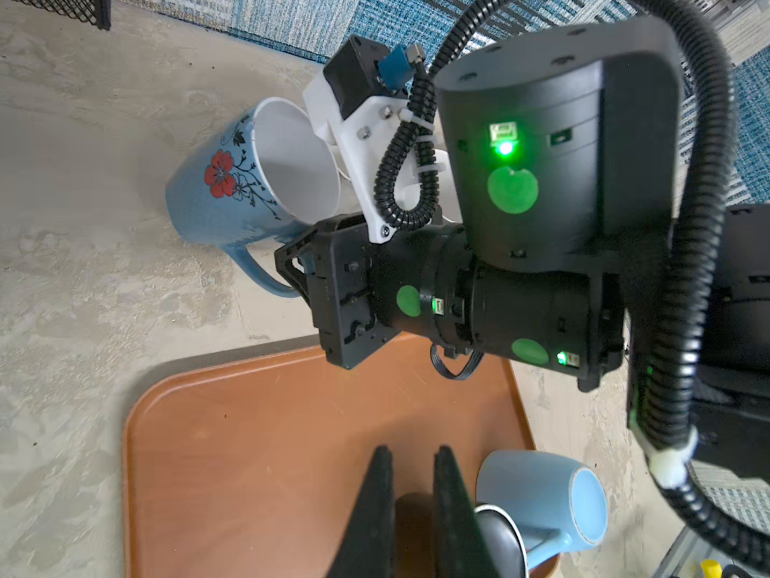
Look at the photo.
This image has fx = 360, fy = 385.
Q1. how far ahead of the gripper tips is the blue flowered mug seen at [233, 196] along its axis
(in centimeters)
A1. 14.9 cm ahead.

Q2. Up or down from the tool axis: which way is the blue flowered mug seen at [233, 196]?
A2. You'd move up.

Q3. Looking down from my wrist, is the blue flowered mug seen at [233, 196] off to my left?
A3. Yes.

